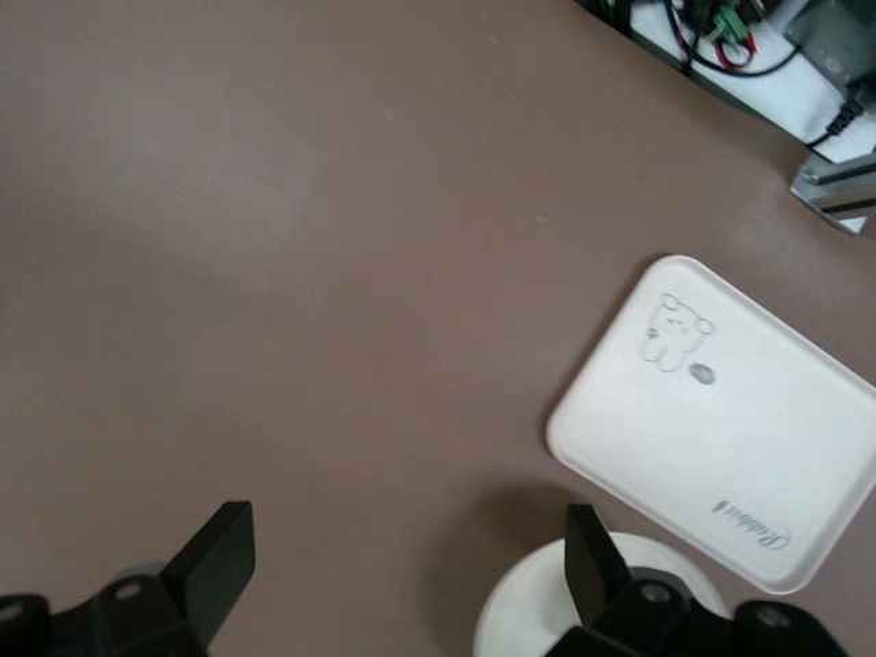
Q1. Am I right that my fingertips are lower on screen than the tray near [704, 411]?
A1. Yes.

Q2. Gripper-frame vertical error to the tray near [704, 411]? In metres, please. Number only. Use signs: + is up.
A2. -0.04

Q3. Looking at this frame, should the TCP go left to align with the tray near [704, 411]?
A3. No.

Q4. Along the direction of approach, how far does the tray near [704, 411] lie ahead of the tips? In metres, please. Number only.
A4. 0.33

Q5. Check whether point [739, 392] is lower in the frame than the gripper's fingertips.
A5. No.

